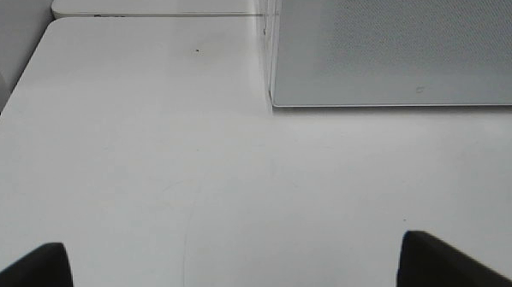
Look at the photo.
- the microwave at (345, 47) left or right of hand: right
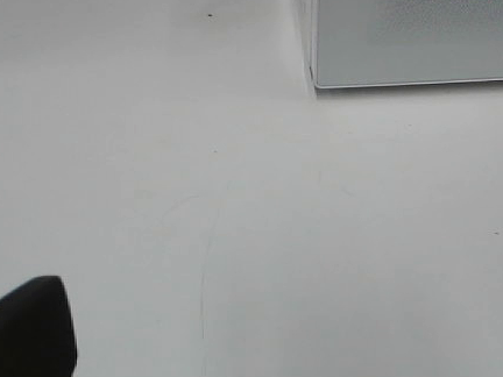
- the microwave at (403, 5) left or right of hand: right
